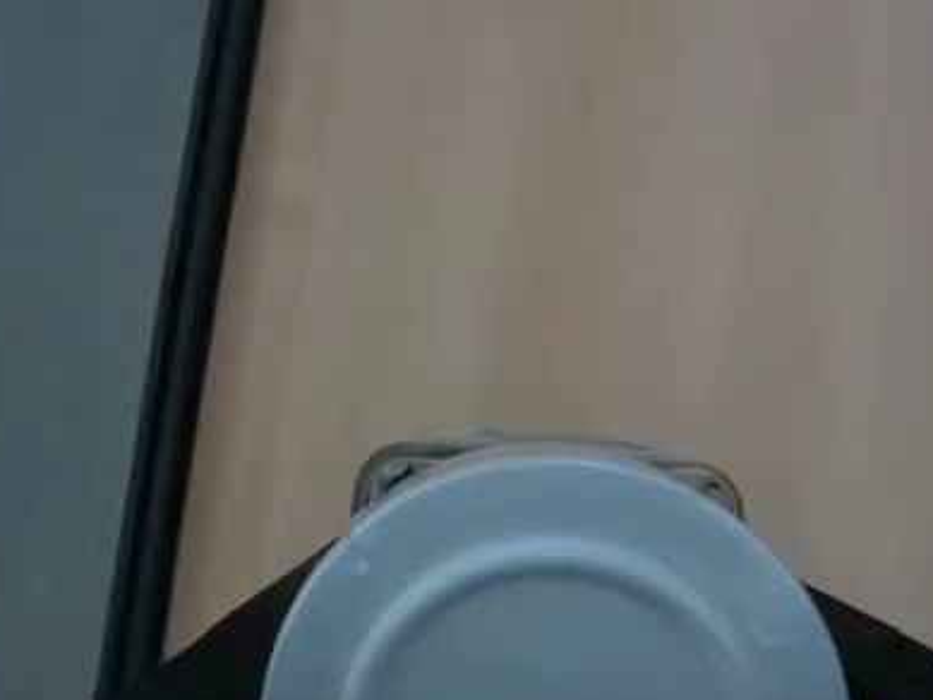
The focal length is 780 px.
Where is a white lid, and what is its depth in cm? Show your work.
Pixel: (552, 694)
Edge pixels: (274, 653), (833, 653)
Size in pixels = 833 − 274 = 559 px
True size ≈ 4.6 cm
Depth = focal length × true size / size in pixels = 780 × 4.6 / 559 = 6.4 cm
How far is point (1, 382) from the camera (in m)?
1.255
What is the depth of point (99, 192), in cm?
126.6
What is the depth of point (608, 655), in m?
0.062
